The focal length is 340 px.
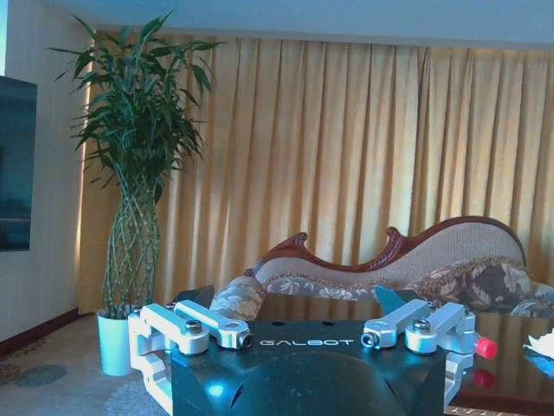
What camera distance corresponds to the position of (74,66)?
254.1 cm

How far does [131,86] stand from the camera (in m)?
1.940

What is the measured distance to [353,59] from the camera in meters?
2.643

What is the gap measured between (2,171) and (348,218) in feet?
7.246

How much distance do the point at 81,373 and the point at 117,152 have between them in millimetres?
1307

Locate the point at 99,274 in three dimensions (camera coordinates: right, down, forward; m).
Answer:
(-1.457, 0.507, 2.756)

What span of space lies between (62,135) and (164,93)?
968 mm

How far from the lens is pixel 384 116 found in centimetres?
262.5

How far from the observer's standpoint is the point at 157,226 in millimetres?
2136

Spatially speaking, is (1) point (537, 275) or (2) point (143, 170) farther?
(1) point (537, 275)

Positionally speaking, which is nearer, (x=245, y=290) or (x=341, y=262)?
(x=245, y=290)

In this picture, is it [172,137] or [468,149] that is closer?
[172,137]

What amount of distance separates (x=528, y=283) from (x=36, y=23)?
3330 mm

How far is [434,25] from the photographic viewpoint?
2.210 m

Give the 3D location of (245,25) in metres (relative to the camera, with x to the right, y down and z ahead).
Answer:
(-0.240, -1.319, 2.406)

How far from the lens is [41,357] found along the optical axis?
2.132 m

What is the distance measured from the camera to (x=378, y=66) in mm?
2633

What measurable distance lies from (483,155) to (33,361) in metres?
3.420

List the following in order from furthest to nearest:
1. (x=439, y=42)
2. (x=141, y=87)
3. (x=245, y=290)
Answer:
(x=439, y=42)
(x=141, y=87)
(x=245, y=290)

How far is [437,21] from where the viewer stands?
2.142 m

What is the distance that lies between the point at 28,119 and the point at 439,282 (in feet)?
8.060

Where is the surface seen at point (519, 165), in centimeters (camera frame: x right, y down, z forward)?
(185.2, -35.3, 261.3)

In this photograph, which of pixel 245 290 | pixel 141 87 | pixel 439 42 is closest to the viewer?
pixel 245 290
